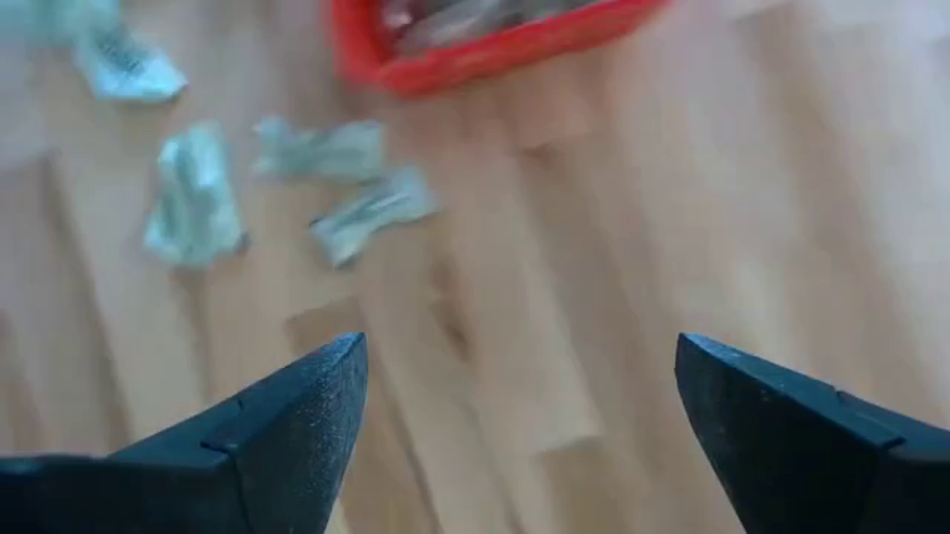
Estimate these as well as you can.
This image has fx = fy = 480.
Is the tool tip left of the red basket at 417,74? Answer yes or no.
No

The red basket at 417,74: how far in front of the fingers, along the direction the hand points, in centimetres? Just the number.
11.9

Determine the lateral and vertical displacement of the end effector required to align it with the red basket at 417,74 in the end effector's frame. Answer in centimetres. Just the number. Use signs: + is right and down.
(-3.7, -6.1)

